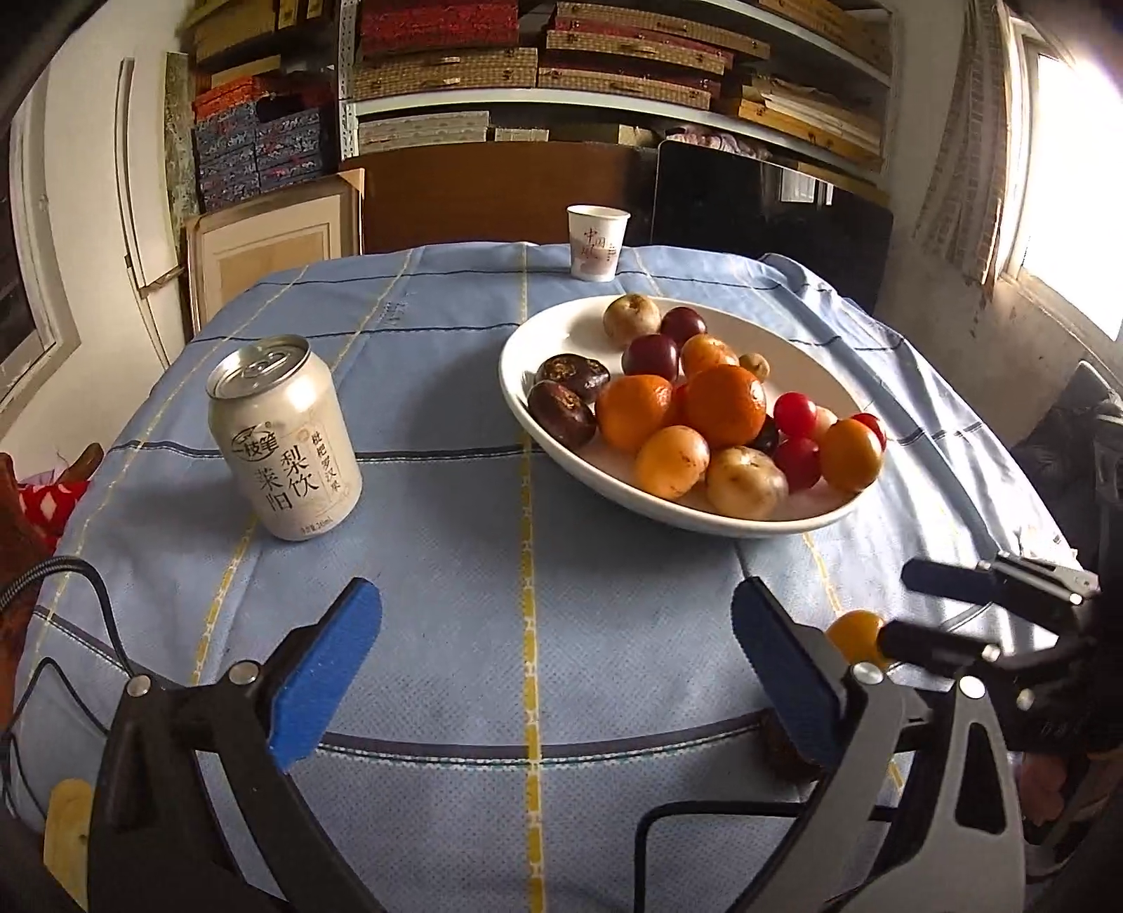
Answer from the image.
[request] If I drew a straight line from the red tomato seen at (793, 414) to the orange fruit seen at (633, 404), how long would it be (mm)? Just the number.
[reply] 97
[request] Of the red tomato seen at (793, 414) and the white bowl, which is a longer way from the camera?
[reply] white bowl
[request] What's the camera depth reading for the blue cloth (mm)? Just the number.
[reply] 123
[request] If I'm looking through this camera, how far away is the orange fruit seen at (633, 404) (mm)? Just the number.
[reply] 215
